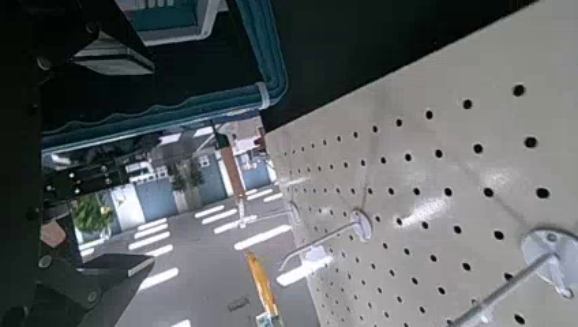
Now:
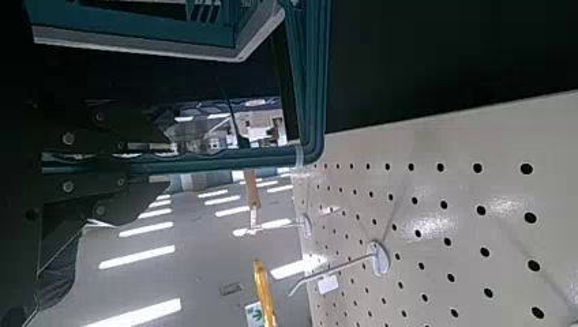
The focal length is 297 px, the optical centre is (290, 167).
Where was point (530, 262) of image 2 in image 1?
[485, 190]
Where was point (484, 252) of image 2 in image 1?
[448, 192]
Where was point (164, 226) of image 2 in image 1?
[164, 251]
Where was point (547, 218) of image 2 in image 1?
[491, 145]
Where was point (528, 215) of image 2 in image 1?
[476, 147]
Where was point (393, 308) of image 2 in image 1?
[382, 270]
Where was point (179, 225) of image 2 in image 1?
[179, 247]
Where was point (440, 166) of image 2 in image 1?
[399, 122]
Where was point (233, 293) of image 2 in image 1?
[243, 307]
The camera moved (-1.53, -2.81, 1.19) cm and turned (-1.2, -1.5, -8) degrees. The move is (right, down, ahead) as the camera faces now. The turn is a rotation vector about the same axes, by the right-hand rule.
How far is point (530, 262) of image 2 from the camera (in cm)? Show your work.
In image 1: (485, 190)
Lens distortion: small
Corrected for the turn = (485, 190) rotated by (1.2, 1.5, 8) degrees = (491, 212)
Parallax in y = 212 - 262 = -50 px
Pixels from centre = 212 - 167 = 45 px
Depth = (focal length * move down - pixels from centre * move ahead) / parallax = (297 * (-2.81) - 45 * 1.19) / (-50) = (-834.57 - 53.55) / (-50) = -888.12 / (-50) = 17.8 cm
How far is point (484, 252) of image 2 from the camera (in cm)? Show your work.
In image 1: (448, 192)
Lens distortion: small
Corrected for the turn = (448, 192) rotated by (1.2, 1.5, 8) degrees = (453, 209)
Parallax in y = 209 - 252 = -43 px
Pixels from centre = 209 - 167 = 42 px
Depth = (focal length * move down - pixels from centre * move ahead) / parallax = (297 * (-2.81) - 42 * 1.19) / (-43) = (-834.57 - 49.98) / (-43) = -884.55 / (-43) = 20.6 cm
